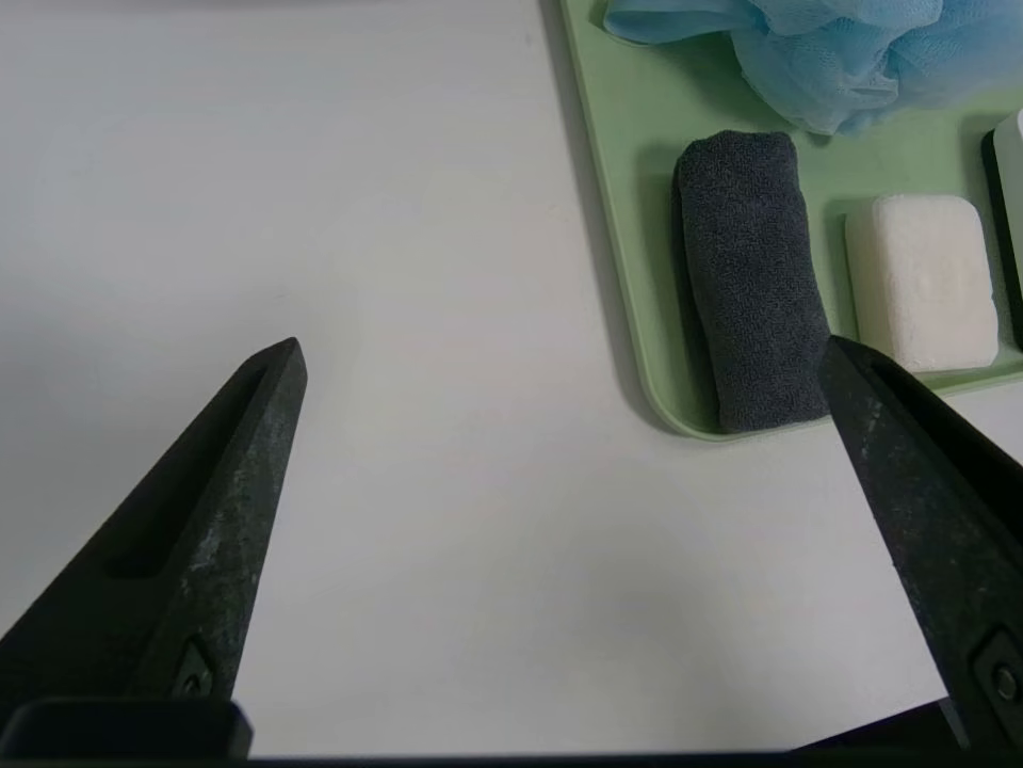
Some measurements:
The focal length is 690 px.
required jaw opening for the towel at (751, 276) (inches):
1.9
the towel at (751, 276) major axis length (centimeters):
12.6
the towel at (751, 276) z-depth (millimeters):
282
